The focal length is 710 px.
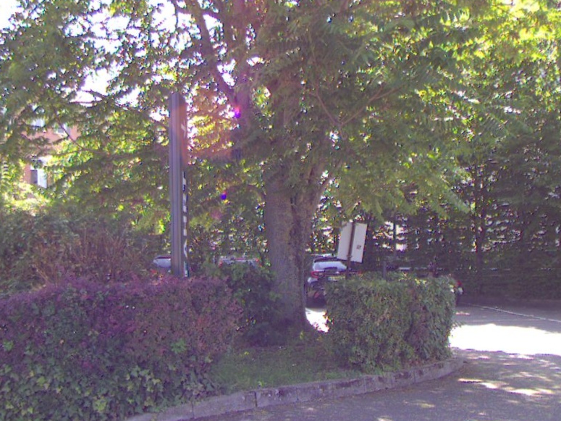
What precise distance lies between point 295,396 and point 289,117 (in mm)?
3194

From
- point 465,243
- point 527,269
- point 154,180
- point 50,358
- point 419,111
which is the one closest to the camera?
point 50,358

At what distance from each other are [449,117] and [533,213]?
14909 mm

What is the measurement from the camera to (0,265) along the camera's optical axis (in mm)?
6206

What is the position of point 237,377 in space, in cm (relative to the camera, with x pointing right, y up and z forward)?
(-43, -156, 682)

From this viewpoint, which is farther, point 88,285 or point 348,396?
point 348,396

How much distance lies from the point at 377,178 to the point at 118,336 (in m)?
7.13

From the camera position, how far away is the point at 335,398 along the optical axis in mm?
6475

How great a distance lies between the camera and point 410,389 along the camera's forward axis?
7064 millimetres

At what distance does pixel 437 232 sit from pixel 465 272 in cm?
150

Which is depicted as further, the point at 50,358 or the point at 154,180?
the point at 154,180

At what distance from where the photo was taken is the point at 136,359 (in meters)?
5.68

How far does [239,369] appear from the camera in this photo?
743 centimetres

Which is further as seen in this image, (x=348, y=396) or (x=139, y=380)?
(x=348, y=396)

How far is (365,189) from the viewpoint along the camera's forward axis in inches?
451

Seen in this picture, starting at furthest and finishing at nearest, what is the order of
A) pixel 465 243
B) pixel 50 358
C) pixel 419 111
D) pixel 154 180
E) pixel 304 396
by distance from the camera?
pixel 465 243
pixel 154 180
pixel 419 111
pixel 304 396
pixel 50 358

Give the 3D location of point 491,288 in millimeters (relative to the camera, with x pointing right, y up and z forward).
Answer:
(6175, -2250, 21741)

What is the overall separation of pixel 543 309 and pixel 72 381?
14.1 metres

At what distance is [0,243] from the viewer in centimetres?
626

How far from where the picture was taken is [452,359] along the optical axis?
371 inches

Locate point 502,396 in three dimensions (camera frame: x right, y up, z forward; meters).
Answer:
(2.08, -1.69, 6.85)

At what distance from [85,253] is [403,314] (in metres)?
4.04

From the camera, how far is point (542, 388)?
7405 mm
